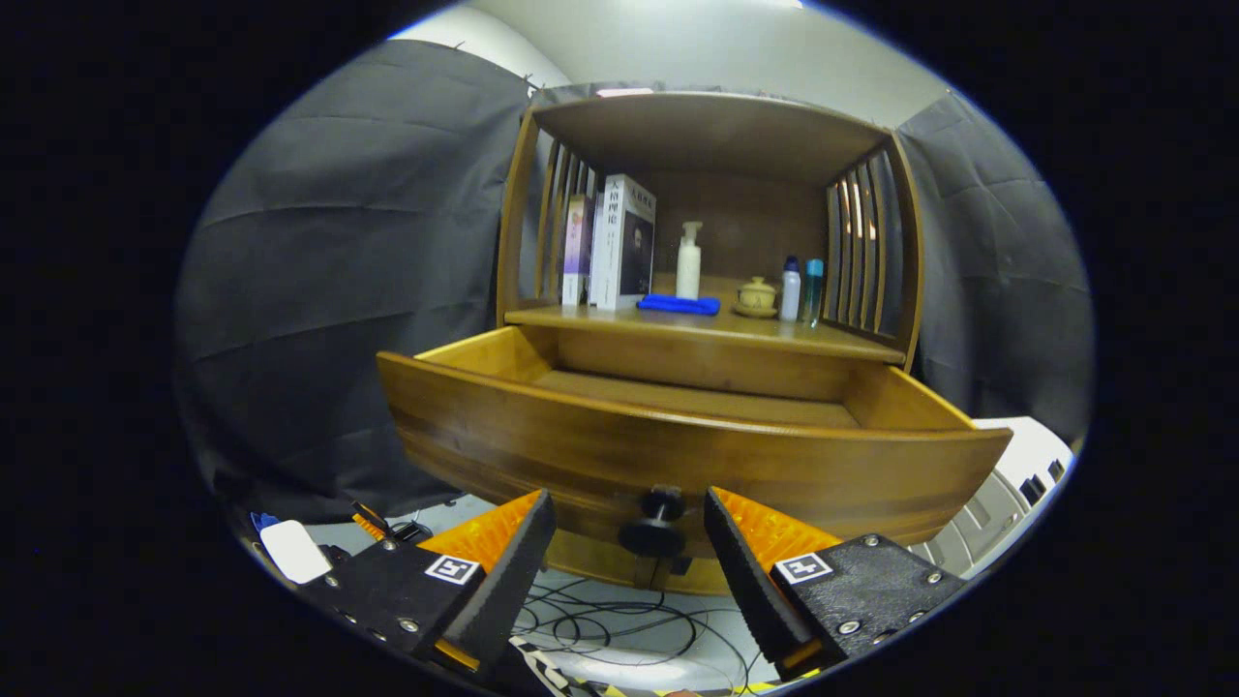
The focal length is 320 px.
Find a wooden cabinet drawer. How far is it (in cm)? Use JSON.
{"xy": [678, 455], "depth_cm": 17.2}
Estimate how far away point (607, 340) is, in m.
0.500
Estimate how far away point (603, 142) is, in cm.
45.4
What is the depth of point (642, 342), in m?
0.485
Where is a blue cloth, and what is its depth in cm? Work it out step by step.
Location: (679, 304)
Edges: (638, 302), (720, 307)
Size in the image = sqrt((720 - 638)^2 + (307 - 302)^2) = 82 px
True size ≈ 14.2 cm
Distance = focal length * true size / size in the image = 320 * 14.2 / 82 = 55.4 cm
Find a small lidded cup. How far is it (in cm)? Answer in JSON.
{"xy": [757, 295], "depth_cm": 51.9}
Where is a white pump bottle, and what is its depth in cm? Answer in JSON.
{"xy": [688, 261], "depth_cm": 55.5}
